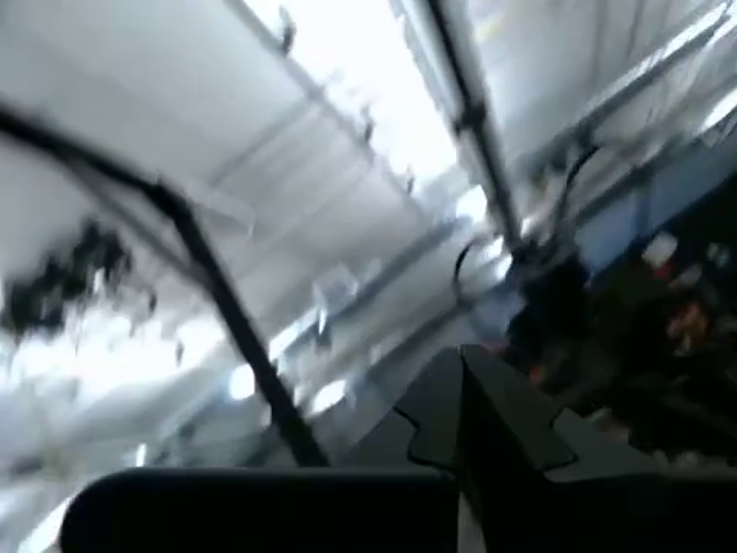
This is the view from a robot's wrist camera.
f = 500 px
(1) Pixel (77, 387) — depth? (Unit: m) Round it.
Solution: approx. 3.57 m
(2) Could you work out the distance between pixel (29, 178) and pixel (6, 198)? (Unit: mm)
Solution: approx. 138 mm
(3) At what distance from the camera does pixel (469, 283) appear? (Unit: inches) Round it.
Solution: approx. 205 in
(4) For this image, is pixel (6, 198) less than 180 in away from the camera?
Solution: yep
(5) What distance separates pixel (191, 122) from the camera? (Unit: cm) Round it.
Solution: approx. 240 cm
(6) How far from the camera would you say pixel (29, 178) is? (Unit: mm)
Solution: approx. 2291 mm
